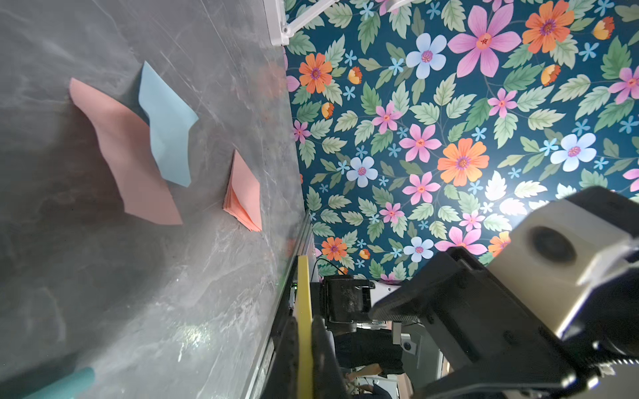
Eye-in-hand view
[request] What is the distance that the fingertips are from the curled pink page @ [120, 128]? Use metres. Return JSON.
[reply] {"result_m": 0.154}
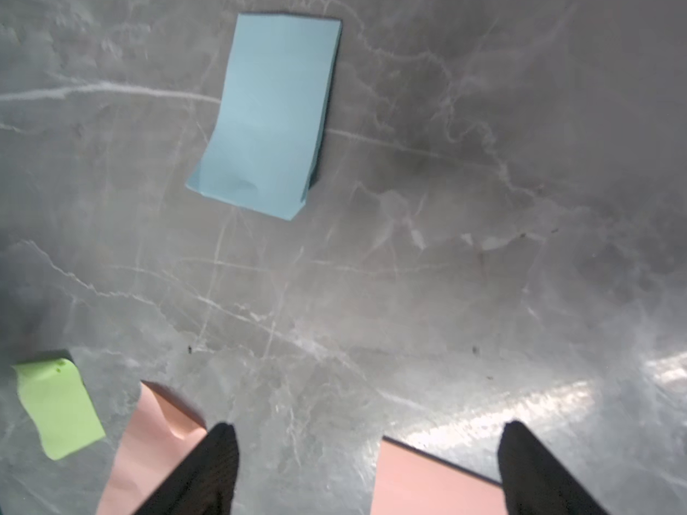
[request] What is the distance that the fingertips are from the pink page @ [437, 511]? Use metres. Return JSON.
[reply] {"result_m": 0.092}
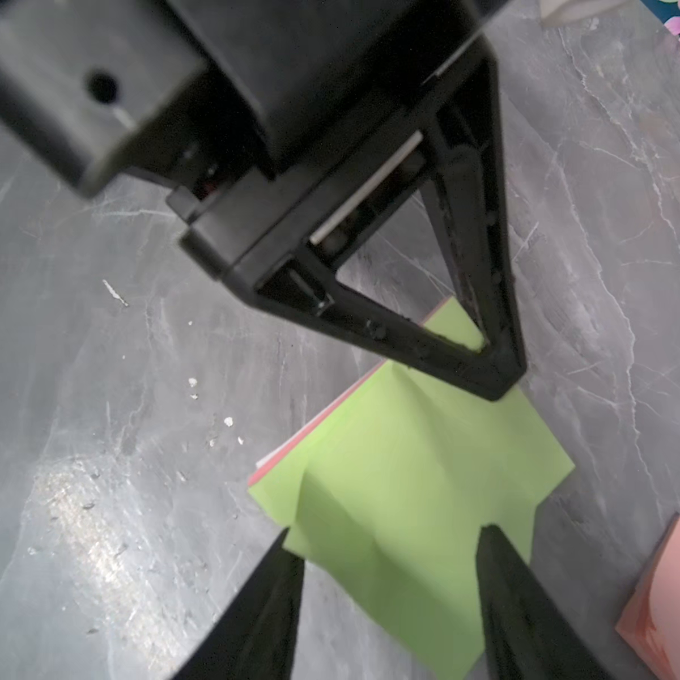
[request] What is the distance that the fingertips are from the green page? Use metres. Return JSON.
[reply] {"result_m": 0.024}
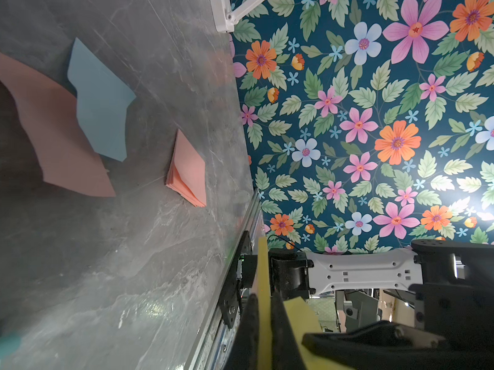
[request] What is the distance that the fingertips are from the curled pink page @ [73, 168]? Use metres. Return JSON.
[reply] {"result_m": 0.153}
